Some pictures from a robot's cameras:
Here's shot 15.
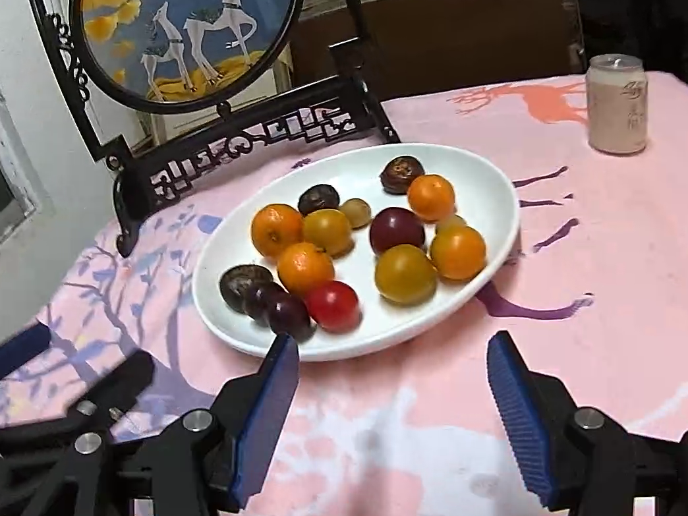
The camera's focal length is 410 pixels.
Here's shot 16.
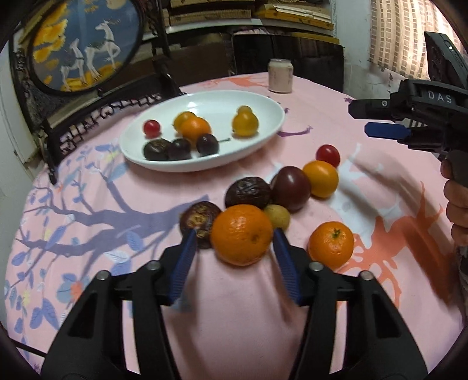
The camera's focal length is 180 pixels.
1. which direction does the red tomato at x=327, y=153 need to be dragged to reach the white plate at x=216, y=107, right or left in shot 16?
left
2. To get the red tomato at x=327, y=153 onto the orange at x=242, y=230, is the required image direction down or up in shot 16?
down
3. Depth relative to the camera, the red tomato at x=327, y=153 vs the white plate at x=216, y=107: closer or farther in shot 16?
closer
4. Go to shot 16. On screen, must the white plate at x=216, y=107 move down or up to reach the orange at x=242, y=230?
down
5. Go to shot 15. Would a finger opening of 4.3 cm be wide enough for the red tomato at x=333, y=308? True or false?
true
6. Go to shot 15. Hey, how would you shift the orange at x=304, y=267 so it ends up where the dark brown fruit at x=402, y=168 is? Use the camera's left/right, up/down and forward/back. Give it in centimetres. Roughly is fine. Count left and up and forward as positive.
-7, +8, +11
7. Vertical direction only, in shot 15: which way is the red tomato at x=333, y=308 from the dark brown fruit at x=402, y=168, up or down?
down
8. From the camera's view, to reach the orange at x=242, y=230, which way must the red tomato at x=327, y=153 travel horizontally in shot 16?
left
